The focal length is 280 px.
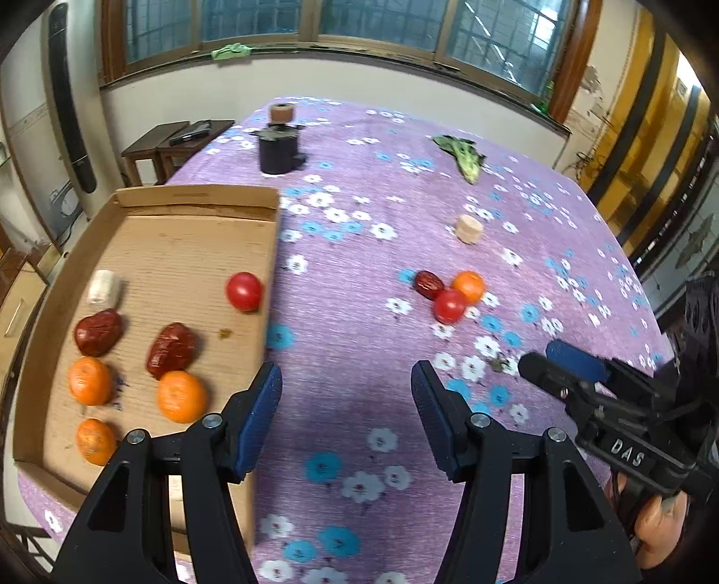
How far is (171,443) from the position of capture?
66mm

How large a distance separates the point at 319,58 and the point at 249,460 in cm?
139.9

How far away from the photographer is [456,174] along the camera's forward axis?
0.408 meters

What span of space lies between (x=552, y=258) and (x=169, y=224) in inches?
19.59

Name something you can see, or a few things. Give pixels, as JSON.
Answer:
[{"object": "cardboard tray", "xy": [269, 252]}]

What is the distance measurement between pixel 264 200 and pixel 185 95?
1.475 metres

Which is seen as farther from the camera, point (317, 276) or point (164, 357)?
point (317, 276)

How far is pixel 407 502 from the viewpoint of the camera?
0.463 ft

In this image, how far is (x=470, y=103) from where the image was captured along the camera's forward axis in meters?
0.978

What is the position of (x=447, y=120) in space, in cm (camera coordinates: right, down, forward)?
(48.9, -83.5, 107.3)

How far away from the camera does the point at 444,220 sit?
31.6cm

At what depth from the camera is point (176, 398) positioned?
0.136 meters

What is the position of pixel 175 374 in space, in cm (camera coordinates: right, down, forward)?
(-10.7, 5.0, 14.5)

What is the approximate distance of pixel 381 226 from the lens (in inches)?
11.54

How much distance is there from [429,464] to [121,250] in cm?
33.8

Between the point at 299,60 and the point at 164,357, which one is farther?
the point at 299,60

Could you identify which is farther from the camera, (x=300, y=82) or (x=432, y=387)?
(x=300, y=82)

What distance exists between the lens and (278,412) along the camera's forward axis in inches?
6.76
